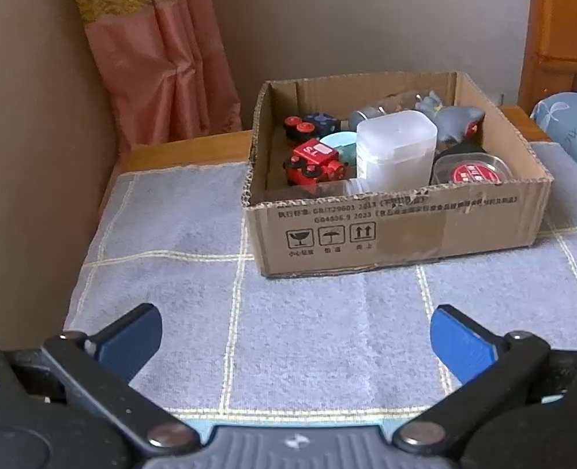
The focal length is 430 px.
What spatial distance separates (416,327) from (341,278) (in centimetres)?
7.7

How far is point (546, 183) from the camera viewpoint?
299mm

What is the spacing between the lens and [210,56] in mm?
784

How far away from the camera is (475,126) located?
1.400ft

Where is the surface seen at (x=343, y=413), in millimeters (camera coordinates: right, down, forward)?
(36, 120, 269)

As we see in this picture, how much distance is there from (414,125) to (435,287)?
136 mm

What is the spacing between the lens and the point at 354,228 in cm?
32.6

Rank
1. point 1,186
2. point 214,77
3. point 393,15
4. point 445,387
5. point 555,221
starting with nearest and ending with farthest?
point 445,387 → point 555,221 → point 1,186 → point 214,77 → point 393,15

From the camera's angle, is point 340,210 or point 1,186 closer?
point 340,210

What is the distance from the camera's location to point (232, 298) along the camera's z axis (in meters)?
0.351

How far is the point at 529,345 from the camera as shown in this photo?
8.7 cm

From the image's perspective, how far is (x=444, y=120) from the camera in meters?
0.439

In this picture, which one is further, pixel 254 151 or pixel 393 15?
pixel 393 15

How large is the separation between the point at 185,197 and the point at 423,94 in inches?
12.42

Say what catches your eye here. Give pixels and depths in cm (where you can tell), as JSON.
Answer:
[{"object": "open cardboard box", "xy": [394, 232], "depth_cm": 32.9}, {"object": "white plastic container", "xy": [395, 149], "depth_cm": 32.9}, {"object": "red toy train", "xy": [314, 161], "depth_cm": 40.0}, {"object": "grey-blue checked cloth", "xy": [302, 316], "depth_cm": 33.2}, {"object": "red-lidded round tin", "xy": [472, 172]}]

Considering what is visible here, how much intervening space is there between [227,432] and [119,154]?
865 mm

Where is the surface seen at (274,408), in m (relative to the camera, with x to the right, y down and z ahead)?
(-0.010, 0.119, 0.277)

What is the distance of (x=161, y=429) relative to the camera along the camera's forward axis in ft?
0.210
